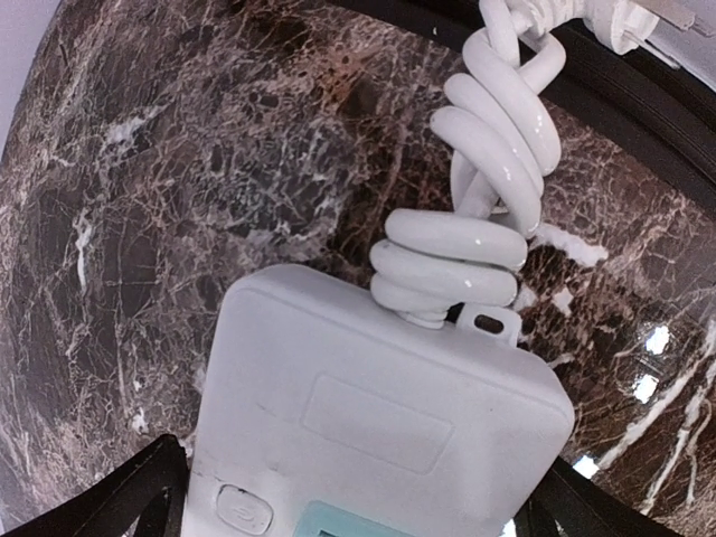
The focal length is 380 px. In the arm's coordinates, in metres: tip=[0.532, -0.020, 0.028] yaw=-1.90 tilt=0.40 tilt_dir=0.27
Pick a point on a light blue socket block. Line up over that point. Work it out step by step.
Light blue socket block: at (321, 520)
Going straight down, the gripper lands at: (348, 464)
Gap right in the image: about -0.002 m
Gap up in the image: about -0.004 m
Image right, in the arm's axes = (cos(yaw), sin(yaw)) = (cos(-1.90), sin(-1.90)) = (-0.323, -0.946)
Image up, in the arm's axes = (-sin(yaw), cos(yaw)) = (0.946, -0.323)
Move = gap right * image right + gap up * image up = -0.002 * (-0.323, -0.946) + (-0.004) * (0.946, -0.323) = (-0.003, 0.003) m
New position = tip + move = (0.532, -0.020) + (-0.003, 0.003) = (0.529, -0.017) m
Length of the move = sqrt((-0.003)^2 + 0.003^2) = 0.004 m
Lined up before moving (within 0.02 m)? 0.004 < 0.02, so yes
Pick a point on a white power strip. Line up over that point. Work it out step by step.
White power strip: at (354, 422)
Going straight down, the gripper lands at: (348, 464)
Gap right in the image: about 0.006 m
Gap up in the image: about 0.024 m
Image right, in the arm's axes = (cos(yaw), sin(yaw)) = (cos(-1.90), sin(-1.90)) = (-0.323, -0.946)
Image up, in the arm's axes = (-sin(yaw), cos(yaw)) = (0.946, -0.323)
Move = gap right * image right + gap up * image up = 0.006 * (-0.323, -0.946) + 0.024 * (0.946, -0.323) = (0.021, -0.013) m
New position = tip + move = (0.532, -0.020) + (0.021, -0.013) = (0.553, -0.033) m
Length of the move = sqrt(0.021^2 + (-0.013)^2) = 0.025 m
Lined up before moving (within 0.02 m)? 0.025 >= 0.02, so no
